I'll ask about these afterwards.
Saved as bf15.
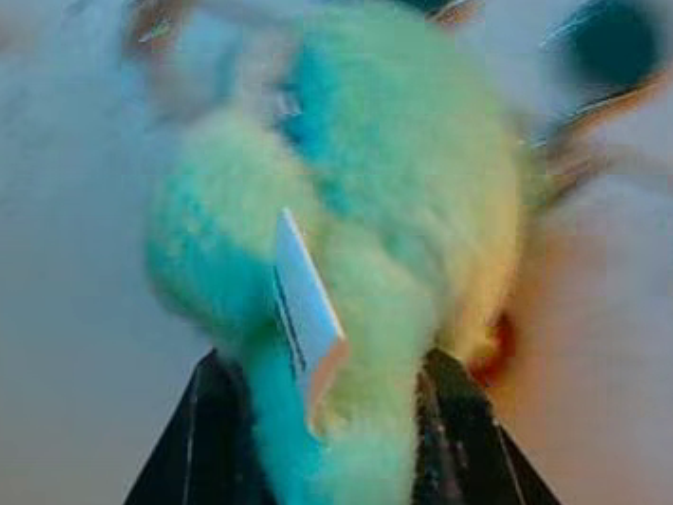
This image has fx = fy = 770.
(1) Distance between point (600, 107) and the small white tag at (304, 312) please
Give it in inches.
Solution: Approximately 4.2 inches
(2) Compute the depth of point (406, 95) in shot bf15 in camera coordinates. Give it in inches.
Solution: Approximately 4.0 inches
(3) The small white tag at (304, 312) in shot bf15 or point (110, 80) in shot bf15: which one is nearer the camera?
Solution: The small white tag at (304, 312) in shot bf15
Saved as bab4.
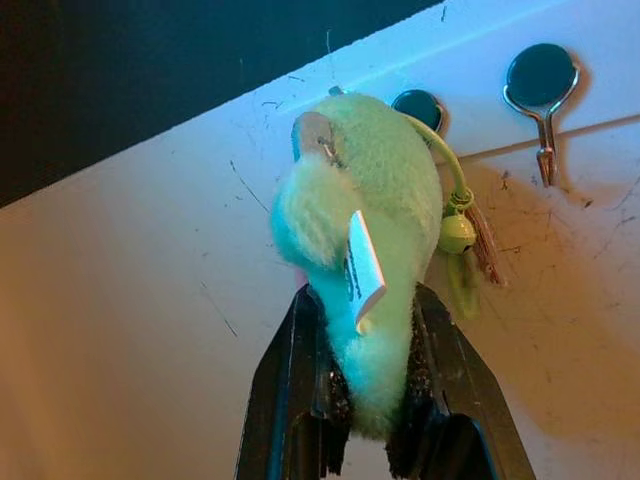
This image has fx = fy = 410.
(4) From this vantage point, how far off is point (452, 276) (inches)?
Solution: Approximately 6.1 inches
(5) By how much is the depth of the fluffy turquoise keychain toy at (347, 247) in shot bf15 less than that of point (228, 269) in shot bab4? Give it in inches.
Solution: 5.4 inches
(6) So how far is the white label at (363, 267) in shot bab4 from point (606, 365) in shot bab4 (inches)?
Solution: Approximately 4.6 inches
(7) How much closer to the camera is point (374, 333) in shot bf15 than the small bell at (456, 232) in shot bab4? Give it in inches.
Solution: 2.5 inches
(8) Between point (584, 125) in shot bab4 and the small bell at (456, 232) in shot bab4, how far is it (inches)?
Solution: Approximately 2.0 inches
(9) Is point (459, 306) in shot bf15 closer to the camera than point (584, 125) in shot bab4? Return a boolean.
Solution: True
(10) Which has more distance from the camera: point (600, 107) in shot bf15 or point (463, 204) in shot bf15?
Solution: Point (600, 107) in shot bf15
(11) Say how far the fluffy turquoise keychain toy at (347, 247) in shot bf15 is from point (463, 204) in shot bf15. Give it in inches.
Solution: Approximately 0.8 inches
